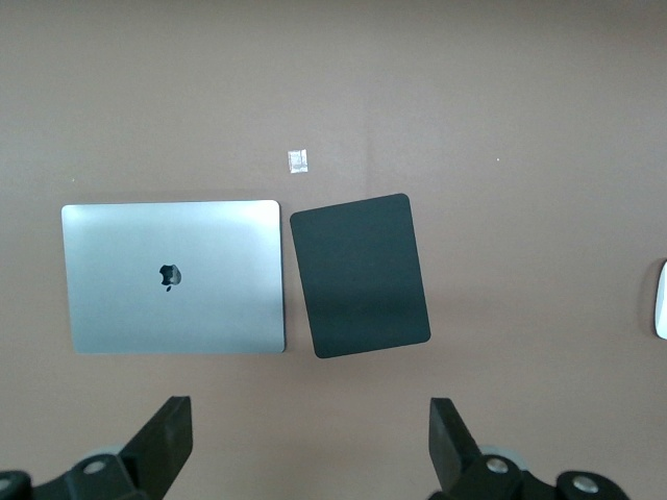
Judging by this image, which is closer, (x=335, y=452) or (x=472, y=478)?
(x=472, y=478)

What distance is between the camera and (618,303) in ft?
1.780

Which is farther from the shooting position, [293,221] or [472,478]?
[293,221]

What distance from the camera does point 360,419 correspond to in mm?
576

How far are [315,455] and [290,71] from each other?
0.537 metres

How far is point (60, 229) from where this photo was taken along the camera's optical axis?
1.849 feet

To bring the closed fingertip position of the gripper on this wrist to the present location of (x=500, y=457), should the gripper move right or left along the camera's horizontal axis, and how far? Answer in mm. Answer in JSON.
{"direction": "right", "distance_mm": 54}

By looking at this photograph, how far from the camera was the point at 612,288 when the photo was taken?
541 millimetres

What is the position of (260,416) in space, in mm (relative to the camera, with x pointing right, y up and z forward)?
(-111, -234, 582)

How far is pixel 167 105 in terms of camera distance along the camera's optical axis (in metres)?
0.539

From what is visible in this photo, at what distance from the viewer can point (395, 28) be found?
1.693 feet

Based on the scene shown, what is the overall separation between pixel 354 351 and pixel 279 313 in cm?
11.8

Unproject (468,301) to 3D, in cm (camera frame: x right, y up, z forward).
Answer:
(18.0, -6.4, 55.1)

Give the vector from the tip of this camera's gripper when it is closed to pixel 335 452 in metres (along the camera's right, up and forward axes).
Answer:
(0.008, -0.225, 0.419)

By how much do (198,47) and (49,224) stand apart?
32.2 cm

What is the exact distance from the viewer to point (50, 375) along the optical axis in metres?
0.587

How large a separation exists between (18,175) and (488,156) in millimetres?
644

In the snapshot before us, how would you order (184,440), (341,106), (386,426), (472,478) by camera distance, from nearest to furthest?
(472,478), (184,440), (341,106), (386,426)

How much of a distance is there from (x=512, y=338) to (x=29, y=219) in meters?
0.694

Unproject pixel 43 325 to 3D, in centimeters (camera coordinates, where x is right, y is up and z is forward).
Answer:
(-42.5, -10.3, 58.0)

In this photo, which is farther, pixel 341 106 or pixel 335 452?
pixel 335 452

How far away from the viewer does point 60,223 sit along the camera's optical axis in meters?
0.563

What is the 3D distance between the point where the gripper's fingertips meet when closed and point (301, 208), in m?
0.404

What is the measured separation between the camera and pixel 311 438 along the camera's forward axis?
1.910 ft

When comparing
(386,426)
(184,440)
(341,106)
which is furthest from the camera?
(386,426)

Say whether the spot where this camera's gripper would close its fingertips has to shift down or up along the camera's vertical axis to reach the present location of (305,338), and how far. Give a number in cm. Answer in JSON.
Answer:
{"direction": "down", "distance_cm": 5.5}

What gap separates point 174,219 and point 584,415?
2.061 ft
